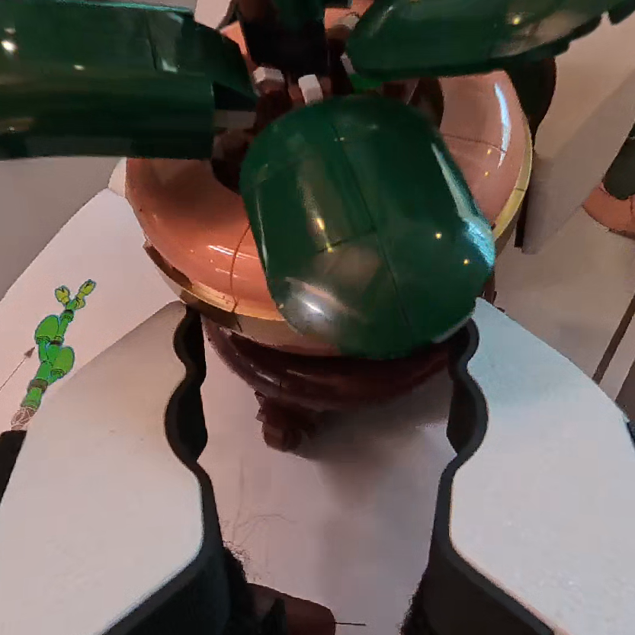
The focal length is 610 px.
### Compare the depth of the point at (376, 447) and the brick-built plant at pixel (332, 218); which is closer to the camera?
It looks like the brick-built plant at pixel (332, 218) is nearer.

### which of the point at (212, 202) and the point at (306, 410) does the camera see from farther away
The point at (306, 410).

### As seen in the photo, which lies farther from the camera: the point at (300, 393) or the point at (436, 307)?
I think the point at (300, 393).

### Quick one: the point at (468, 607) or the point at (312, 126), which is farther out from the camera?
Probably the point at (312, 126).

### If you stretched a string from the point at (468, 607) straight to the brick-built plant at pixel (332, 218), how long would it be, in centimetres?
About 5.2 centimetres apart.

### How much distance lies between the point at (300, 393) and the point at (376, 447), point to point, in centimetres?
Around 3.7 centimetres, point to point.

